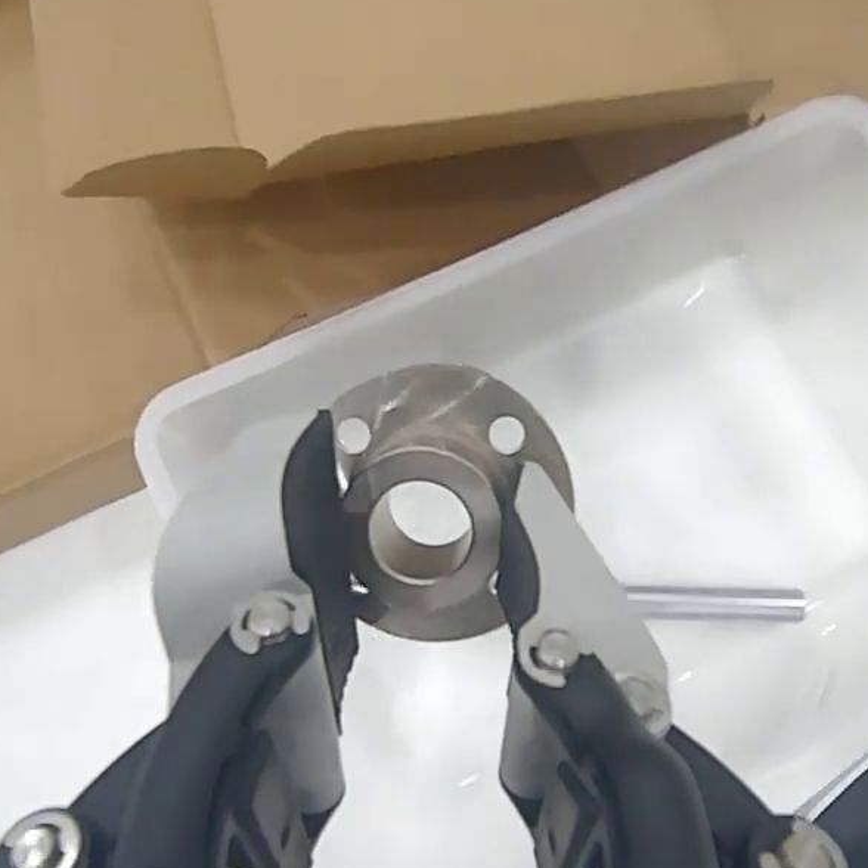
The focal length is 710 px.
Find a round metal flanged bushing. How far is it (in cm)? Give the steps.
Location: (453, 428)
Opposite edges: (441, 364), (474, 635)
Size in the image = sqrt((474 - 441)**2 + (635 - 364)**2) = 273 px
Real size ~ 5.2 cm
Distance = focal length * real size / size in the image = 710 * 5.2 / 273 = 13.5 cm
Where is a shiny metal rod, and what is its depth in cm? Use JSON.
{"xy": [663, 603], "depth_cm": 32.3}
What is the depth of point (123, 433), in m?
0.269
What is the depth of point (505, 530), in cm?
12.3
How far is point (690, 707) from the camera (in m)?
0.320
